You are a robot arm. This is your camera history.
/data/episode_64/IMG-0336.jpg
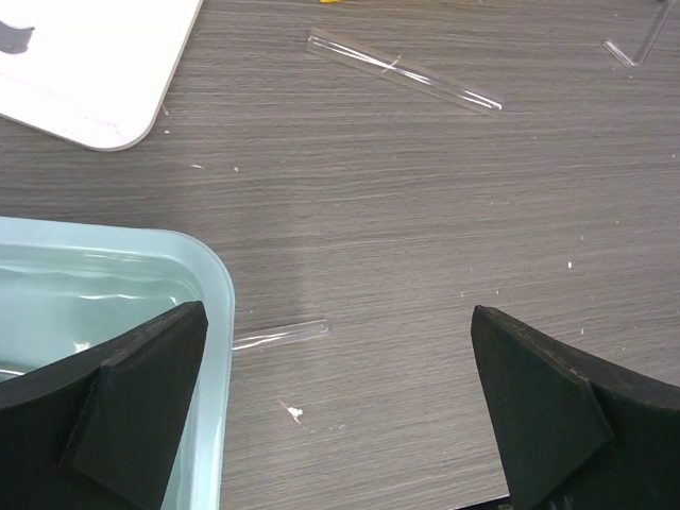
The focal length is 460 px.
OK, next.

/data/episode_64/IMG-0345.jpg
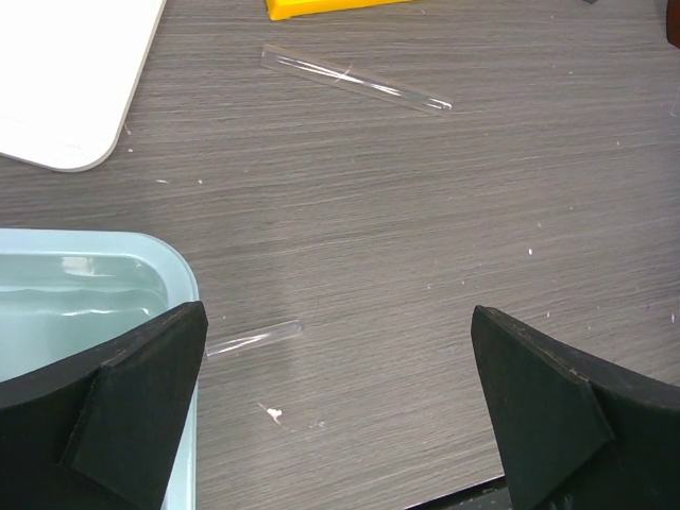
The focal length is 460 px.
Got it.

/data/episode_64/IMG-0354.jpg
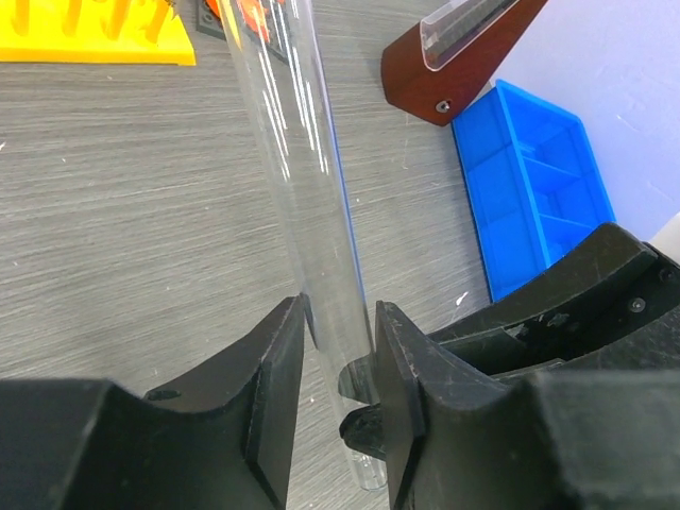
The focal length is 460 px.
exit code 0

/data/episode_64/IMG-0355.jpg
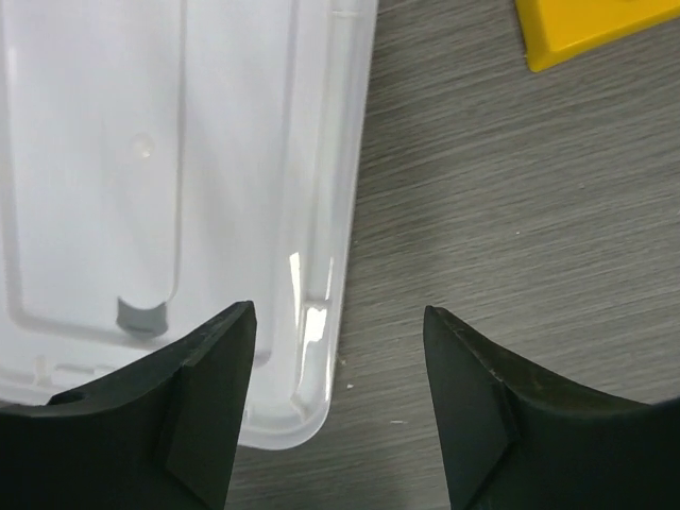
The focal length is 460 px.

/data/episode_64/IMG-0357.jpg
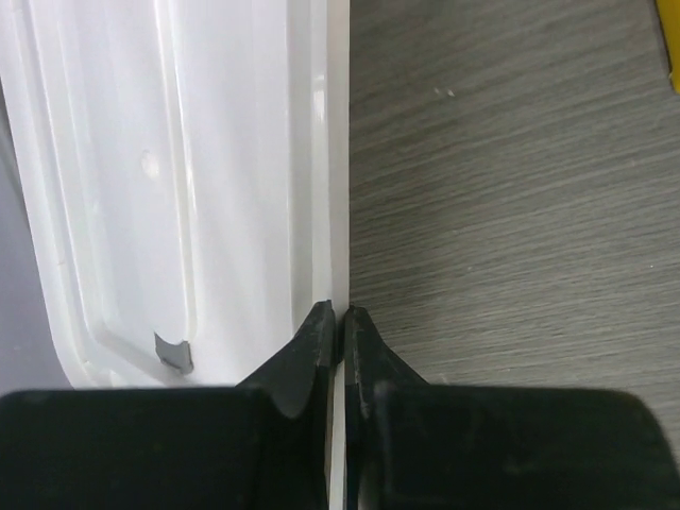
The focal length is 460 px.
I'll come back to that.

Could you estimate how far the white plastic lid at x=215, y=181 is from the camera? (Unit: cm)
roughly 17.0 cm
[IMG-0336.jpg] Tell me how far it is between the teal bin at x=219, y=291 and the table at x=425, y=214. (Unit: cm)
roughly 22.9 cm
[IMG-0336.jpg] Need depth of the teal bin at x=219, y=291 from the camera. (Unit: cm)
roughly 19.8 cm
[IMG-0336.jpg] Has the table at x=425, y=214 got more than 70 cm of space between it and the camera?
nope
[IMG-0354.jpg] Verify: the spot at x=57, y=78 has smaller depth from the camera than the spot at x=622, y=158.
yep
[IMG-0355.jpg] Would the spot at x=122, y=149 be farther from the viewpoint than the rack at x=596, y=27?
yep
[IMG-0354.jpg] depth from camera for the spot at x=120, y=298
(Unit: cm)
roughly 32.7 cm
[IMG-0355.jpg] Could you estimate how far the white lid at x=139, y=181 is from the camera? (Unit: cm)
roughly 23.2 cm
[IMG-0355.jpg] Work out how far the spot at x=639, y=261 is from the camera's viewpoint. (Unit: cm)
roughly 21.2 cm
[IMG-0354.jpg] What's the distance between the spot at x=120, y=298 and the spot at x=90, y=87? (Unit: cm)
roughly 17.6 cm
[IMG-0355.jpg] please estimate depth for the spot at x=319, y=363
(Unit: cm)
roughly 23.6 cm
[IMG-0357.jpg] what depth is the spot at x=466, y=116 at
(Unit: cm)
roughly 20.7 cm
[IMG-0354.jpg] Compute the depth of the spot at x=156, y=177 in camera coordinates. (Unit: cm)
roughly 37.3 cm
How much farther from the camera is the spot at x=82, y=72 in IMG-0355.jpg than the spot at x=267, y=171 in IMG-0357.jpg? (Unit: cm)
6.9 cm
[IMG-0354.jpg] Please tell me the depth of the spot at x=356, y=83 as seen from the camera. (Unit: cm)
roughly 55.3 cm
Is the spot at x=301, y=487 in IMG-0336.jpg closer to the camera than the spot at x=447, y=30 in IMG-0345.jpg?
yep
